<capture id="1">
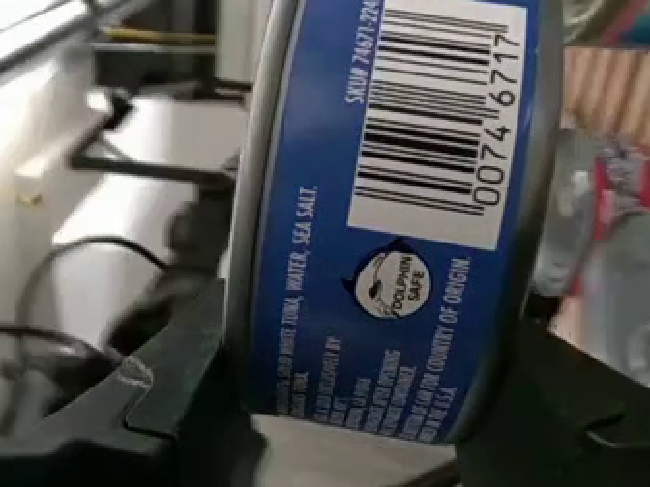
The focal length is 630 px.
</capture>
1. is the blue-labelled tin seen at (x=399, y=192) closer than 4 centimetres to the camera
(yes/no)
no
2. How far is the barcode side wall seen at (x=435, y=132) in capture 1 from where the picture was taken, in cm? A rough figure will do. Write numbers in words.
seven centimetres
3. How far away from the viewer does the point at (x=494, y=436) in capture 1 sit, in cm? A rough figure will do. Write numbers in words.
eight centimetres
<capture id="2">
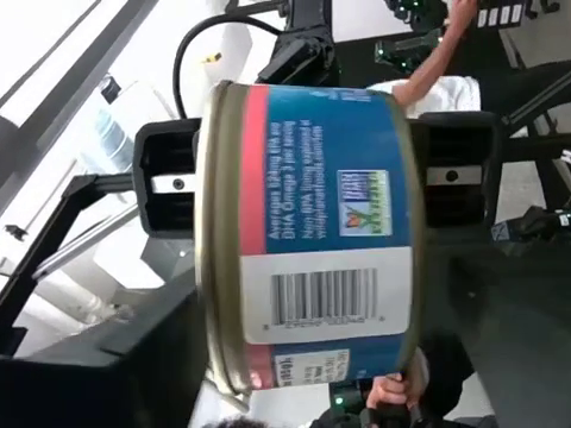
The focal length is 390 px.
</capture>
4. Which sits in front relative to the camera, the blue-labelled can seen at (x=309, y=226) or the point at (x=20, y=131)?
the blue-labelled can seen at (x=309, y=226)
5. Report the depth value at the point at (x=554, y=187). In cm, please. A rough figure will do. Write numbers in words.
two hundred forty-five centimetres
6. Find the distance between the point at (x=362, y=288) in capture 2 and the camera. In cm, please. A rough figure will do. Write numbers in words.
nine centimetres
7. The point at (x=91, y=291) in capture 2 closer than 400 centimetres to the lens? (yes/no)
yes
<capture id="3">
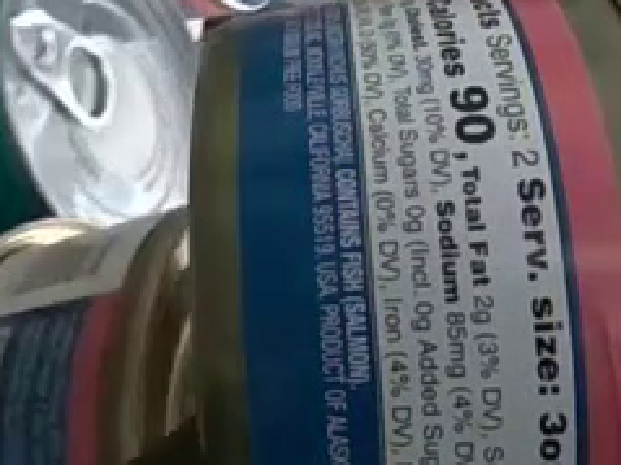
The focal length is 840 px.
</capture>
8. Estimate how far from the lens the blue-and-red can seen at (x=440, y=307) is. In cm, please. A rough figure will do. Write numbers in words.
seven centimetres
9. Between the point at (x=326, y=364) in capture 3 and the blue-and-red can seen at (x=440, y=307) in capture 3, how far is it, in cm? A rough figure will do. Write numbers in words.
one centimetre
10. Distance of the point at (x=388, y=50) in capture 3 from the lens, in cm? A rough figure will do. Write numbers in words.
eight centimetres
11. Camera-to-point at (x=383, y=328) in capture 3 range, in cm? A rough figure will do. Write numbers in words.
seven centimetres
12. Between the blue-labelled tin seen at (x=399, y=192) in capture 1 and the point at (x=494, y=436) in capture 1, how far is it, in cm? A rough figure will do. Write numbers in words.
three centimetres
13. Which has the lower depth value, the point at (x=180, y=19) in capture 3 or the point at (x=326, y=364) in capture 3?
the point at (x=326, y=364) in capture 3
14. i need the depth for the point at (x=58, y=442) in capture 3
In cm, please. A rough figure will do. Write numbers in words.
twelve centimetres
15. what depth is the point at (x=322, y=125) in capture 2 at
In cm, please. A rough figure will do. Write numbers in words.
ten centimetres
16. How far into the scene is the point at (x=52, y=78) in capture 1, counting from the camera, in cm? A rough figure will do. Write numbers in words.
three hundred seventy-five centimetres
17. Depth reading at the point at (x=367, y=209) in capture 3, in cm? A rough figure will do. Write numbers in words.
seven centimetres
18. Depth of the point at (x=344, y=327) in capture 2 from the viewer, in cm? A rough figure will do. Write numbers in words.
ten centimetres
